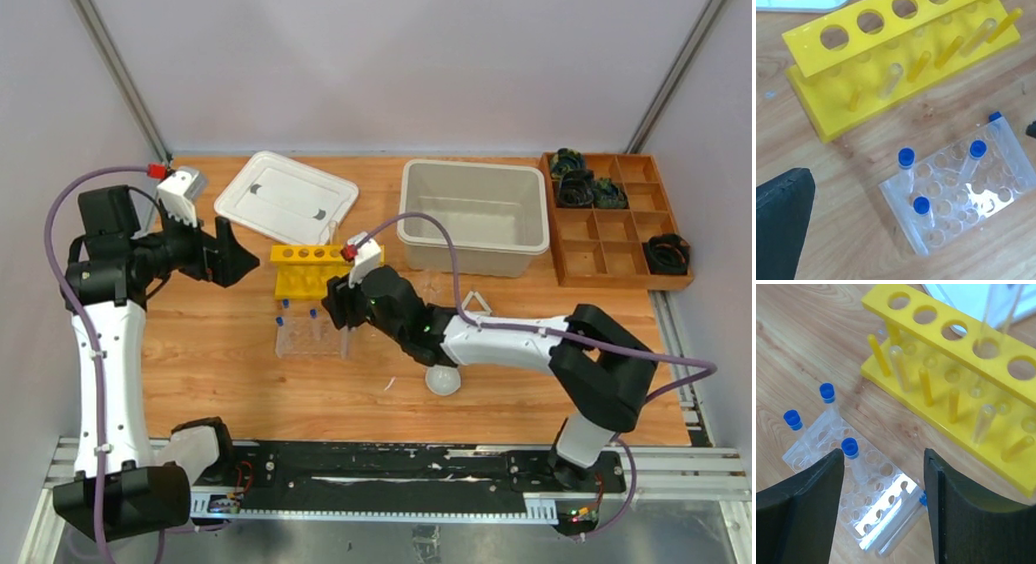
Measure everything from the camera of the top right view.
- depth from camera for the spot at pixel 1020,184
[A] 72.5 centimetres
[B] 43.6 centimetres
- B
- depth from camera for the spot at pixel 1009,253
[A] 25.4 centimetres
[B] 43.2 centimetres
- B
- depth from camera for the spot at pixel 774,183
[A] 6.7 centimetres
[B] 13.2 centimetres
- B
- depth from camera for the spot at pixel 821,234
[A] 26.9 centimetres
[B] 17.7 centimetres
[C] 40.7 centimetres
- C
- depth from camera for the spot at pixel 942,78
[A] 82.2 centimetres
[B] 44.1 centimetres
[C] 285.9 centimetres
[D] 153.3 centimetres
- B
